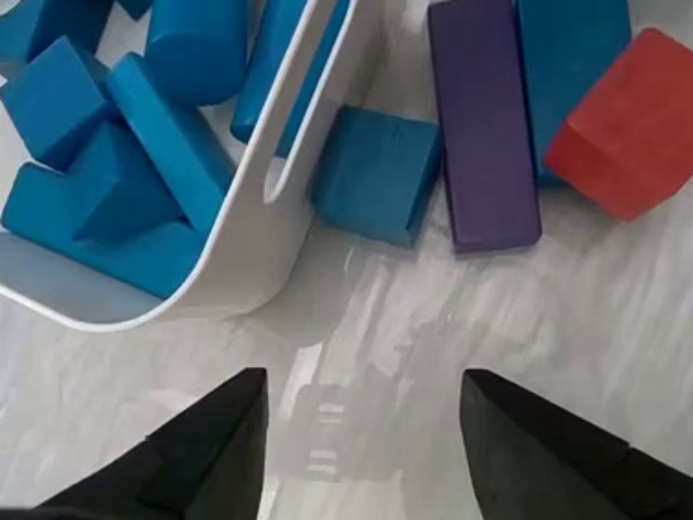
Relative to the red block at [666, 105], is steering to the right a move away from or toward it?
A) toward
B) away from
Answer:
A
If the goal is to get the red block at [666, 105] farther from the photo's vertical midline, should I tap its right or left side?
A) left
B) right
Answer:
A
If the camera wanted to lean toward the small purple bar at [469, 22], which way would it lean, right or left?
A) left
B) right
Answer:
B
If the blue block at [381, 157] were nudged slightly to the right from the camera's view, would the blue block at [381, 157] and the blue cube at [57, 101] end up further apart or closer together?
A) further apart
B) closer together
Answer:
A
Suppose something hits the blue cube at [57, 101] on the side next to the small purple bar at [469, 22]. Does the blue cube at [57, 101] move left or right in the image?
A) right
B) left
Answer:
B
